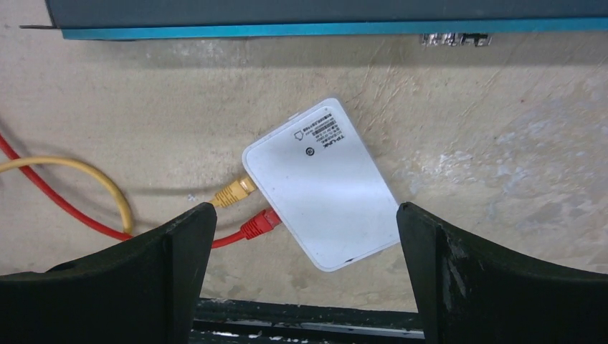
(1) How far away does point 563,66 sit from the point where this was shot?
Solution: 174 mm.
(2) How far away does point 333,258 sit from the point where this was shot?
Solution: 210 mm.
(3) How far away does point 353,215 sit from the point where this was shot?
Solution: 197 mm.
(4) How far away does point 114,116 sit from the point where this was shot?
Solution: 213 mm.
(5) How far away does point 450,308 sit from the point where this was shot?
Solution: 94 mm.
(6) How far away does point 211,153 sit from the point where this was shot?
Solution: 216 mm.
